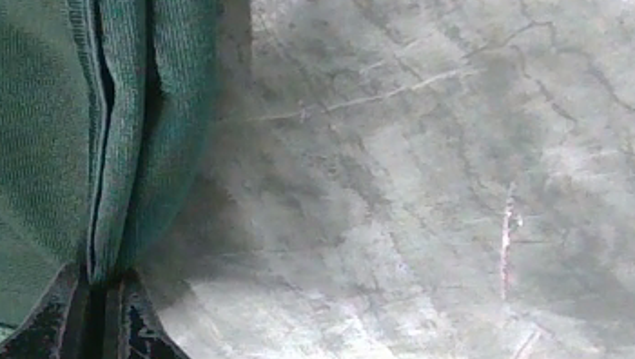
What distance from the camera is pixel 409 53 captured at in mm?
121

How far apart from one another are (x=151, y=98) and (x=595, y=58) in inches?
2.55

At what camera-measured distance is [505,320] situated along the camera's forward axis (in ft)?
0.46

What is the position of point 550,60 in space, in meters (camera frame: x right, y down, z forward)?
(0.031, -0.016, 0.118)

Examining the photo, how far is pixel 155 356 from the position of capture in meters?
0.10

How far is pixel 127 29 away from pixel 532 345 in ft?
0.28

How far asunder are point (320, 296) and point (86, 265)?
0.04 meters

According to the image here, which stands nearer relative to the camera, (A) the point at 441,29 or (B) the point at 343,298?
(A) the point at 441,29

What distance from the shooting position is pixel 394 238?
137 millimetres

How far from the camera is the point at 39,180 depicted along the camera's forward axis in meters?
0.14

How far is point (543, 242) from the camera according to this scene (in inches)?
5.16

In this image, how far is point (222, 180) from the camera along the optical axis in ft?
0.45

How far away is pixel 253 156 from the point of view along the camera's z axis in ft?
0.44

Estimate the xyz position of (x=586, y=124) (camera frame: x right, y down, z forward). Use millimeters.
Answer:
(37, -8, 121)

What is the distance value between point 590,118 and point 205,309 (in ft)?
0.25

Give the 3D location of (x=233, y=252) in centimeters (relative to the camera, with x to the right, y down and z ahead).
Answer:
(-1.6, 1.4, 14.5)

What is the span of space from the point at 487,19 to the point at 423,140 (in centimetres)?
2.1

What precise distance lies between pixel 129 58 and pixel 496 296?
0.234 ft

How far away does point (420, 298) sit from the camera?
14.1 centimetres

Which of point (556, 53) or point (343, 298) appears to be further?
point (343, 298)
